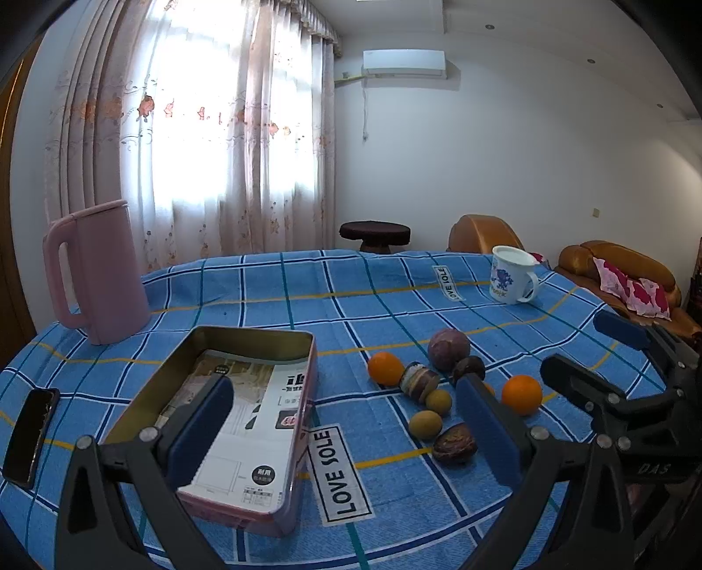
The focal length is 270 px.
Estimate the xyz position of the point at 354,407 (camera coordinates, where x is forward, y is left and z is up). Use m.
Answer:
(0.244, -0.011, -0.104)

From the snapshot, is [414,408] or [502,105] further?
[502,105]

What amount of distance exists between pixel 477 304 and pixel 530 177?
2436 mm

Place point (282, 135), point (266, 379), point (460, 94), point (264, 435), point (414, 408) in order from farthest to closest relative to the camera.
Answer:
point (460, 94)
point (282, 135)
point (266, 379)
point (414, 408)
point (264, 435)

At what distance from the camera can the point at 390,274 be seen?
498 mm

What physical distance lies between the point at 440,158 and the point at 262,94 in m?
1.696

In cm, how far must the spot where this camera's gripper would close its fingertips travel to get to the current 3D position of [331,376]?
16.5

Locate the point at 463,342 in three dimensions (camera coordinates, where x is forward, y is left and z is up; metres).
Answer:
(0.276, -0.134, -0.047)

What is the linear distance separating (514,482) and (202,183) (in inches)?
56.01

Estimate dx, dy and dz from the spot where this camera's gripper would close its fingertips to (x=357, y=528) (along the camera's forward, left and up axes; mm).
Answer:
(2, -10, -120)

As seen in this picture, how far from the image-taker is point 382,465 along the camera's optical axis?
0.183 m

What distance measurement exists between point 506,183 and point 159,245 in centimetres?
273.0

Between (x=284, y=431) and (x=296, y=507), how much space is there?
78 mm

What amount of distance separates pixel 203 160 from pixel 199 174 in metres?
0.076

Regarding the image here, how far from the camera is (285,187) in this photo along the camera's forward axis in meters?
1.807

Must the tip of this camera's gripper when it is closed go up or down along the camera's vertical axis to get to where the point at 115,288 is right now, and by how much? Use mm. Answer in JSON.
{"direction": "up", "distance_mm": 53}

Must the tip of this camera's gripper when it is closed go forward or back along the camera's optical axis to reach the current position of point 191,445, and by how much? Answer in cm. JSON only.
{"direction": "back", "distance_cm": 6.3}

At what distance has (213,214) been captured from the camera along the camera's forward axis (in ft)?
3.970

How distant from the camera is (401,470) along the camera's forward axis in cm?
17.7

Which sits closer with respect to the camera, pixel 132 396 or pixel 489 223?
pixel 132 396

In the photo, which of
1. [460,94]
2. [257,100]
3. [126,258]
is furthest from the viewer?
[460,94]

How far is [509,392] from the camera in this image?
0.220m

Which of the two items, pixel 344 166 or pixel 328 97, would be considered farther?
pixel 344 166

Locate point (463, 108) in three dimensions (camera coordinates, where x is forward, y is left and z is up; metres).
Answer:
(1.867, -1.145, 1.820)

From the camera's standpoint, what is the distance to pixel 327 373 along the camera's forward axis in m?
0.290

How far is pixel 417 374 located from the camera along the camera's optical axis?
246mm

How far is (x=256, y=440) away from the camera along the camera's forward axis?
199 millimetres
